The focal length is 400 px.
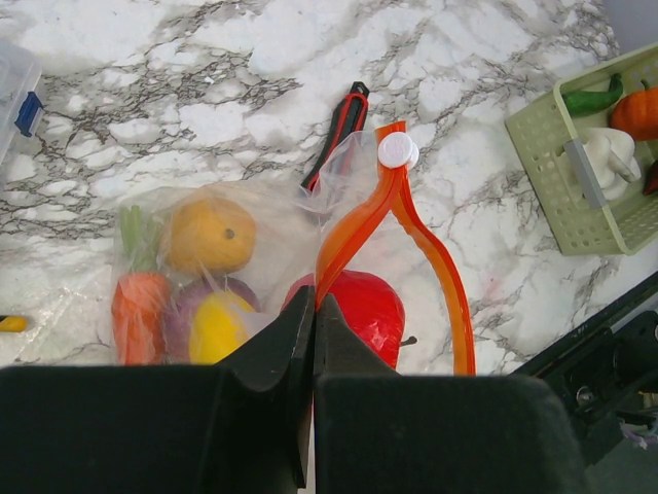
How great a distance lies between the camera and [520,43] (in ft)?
1.776

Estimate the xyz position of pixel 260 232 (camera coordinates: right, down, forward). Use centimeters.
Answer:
(-6.6, -1.8, 37.2)

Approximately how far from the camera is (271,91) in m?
0.395

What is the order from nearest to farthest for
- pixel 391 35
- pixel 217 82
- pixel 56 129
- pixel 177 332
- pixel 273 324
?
1. pixel 273 324
2. pixel 177 332
3. pixel 56 129
4. pixel 217 82
5. pixel 391 35

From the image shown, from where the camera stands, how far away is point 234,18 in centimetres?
39.1

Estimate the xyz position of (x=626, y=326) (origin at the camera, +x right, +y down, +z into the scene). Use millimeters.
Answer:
(402, 102, 542)

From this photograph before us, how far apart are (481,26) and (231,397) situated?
1.981 ft

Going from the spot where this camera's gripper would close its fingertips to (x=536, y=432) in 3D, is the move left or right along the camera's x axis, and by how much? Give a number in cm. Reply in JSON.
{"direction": "right", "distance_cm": 2.2}

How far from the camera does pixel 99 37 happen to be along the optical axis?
0.342 m

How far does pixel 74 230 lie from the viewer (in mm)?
316

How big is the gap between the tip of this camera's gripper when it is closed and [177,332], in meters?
0.170

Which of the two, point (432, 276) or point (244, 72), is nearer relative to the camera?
point (244, 72)

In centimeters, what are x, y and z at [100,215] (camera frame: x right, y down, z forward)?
(-18.8, -2.9, 32.4)

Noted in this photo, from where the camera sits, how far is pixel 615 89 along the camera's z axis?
22.49 inches

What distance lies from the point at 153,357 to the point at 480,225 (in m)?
0.370

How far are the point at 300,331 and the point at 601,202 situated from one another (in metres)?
0.455

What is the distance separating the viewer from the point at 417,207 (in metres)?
0.441

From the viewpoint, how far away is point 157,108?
35.2cm

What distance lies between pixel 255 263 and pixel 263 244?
20 millimetres

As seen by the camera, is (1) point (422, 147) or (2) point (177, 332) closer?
(2) point (177, 332)

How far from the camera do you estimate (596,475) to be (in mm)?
485

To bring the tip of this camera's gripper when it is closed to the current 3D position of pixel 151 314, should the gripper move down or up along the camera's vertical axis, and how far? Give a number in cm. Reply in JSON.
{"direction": "down", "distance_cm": 2.6}

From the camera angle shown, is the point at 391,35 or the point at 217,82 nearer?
the point at 217,82

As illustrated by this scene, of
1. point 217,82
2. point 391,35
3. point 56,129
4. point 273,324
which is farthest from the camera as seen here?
point 391,35

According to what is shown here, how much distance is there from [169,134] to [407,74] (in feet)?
0.898

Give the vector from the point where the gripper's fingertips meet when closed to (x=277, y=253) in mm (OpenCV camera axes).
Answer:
(-44, -17, 226)

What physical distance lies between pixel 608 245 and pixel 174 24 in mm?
506
